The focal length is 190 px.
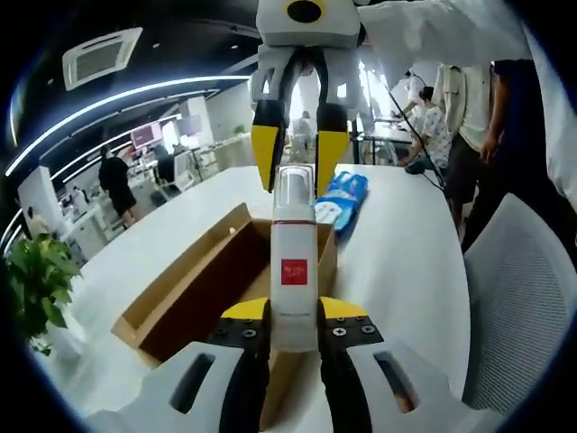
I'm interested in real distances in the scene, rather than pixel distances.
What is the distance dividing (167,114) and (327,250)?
23.570 feet

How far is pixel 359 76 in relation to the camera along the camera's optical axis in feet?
0.37

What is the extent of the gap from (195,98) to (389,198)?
266.29 inches

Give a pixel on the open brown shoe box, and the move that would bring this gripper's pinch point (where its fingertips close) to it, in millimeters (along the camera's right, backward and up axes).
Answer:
(193, 284), offset (-136, -96, -44)

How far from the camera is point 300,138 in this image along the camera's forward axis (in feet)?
12.78

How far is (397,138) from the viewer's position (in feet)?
2.64

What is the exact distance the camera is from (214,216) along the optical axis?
0.58 m

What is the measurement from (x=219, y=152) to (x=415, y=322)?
462.8cm

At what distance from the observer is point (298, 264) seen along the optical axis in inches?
4.43

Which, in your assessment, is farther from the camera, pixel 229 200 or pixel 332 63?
pixel 229 200

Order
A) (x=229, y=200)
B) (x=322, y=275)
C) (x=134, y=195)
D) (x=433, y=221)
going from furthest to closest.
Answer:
1. (x=134, y=195)
2. (x=229, y=200)
3. (x=433, y=221)
4. (x=322, y=275)

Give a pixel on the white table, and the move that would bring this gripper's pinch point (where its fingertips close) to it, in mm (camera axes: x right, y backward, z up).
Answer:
(406, 262), offset (201, -169, -33)

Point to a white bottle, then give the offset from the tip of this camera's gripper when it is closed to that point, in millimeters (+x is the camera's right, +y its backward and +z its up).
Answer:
(294, 244), offset (2, 7, 33)

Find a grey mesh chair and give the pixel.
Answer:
(514,298)

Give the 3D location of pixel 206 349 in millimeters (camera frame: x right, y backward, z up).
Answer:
(-33, -51, -49)

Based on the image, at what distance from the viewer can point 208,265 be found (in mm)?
249

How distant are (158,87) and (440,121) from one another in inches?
212.81

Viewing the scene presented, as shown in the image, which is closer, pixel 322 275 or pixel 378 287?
pixel 322 275

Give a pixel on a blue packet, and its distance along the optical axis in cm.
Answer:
(343, 198), 46.1 cm

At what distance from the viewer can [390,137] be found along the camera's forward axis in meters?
0.83

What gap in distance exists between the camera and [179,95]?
12.982 ft

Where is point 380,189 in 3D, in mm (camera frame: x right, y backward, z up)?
(265, -553, 80)
